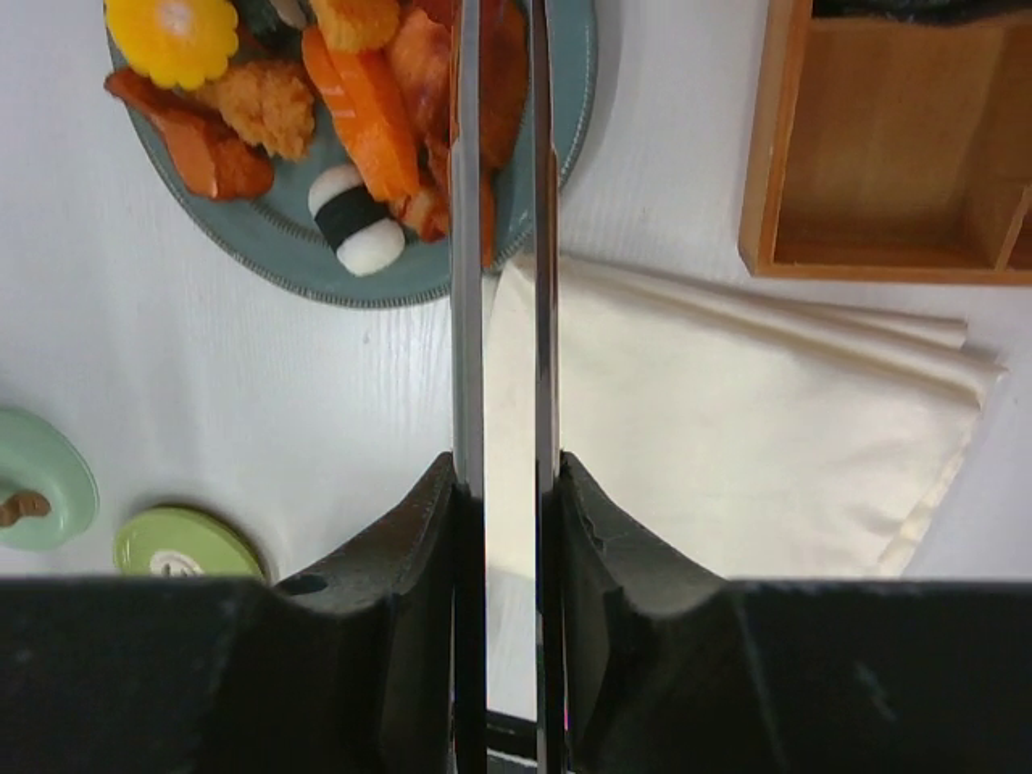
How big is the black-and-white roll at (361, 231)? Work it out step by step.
Actual size ≈ 4.8 cm
Opposite edges: (321, 176), (386, 266)
Size in pixels = √((386 − 321)² + (266 − 176)²) = 111 px
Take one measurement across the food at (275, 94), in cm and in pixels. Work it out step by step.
Actual size ≈ 3.9 cm
Opposite edges: (241, 134), (301, 67)
Size in pixels = √((301 − 241)² + (134 − 67)²) = 90 px
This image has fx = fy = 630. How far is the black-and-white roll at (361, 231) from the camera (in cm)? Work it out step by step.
Distance = focal length × actual size ÷ size in pixels = 630 × 4.8 ÷ 111 = 27.2 cm
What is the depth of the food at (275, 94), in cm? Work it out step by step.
Distance = focal length × actual size ÷ size in pixels = 630 × 3.9 ÷ 90 = 27.3 cm
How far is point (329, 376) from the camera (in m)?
0.362
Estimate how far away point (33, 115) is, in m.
0.329
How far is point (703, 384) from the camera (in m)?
0.299
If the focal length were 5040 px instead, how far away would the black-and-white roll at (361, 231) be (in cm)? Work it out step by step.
Distance = focal length × actual size ÷ size in pixels = 5040 × 4.8 ÷ 111 = 217.9 cm
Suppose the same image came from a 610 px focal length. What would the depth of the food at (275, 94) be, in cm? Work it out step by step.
Distance = focal length × actual size ÷ size in pixels = 610 × 3.9 ÷ 90 = 26.4 cm
